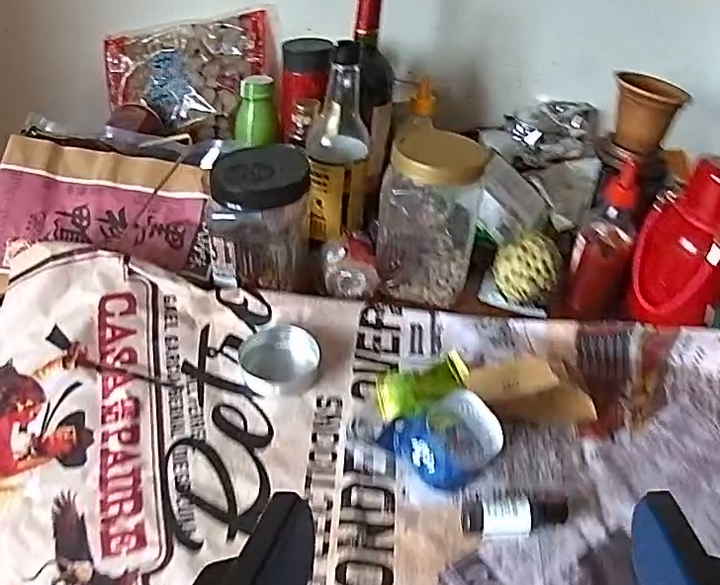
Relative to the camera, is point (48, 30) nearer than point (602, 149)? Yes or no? no
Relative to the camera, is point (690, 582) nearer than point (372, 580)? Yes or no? yes
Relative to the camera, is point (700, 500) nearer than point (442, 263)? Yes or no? yes
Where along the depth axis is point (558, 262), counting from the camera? 60.1cm
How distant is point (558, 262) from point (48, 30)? 75.6cm
